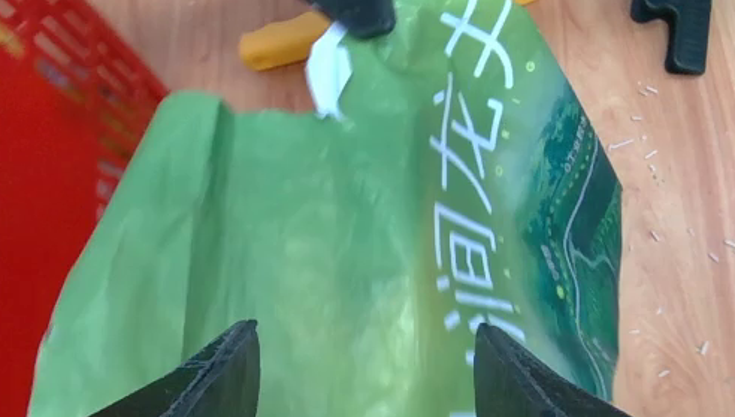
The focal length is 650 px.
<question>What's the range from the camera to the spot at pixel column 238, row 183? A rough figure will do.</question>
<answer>It's roughly 197 millimeters from the lens.</answer>
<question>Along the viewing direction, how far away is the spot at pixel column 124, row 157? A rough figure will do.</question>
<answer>It's 360 millimeters away.</answer>
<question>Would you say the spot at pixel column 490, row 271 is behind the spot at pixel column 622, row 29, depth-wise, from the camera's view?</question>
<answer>nope</answer>
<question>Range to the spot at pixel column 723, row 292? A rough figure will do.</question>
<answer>It's 349 millimeters away.</answer>
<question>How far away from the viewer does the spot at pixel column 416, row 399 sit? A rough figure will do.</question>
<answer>Estimated at 181 millimeters.</answer>
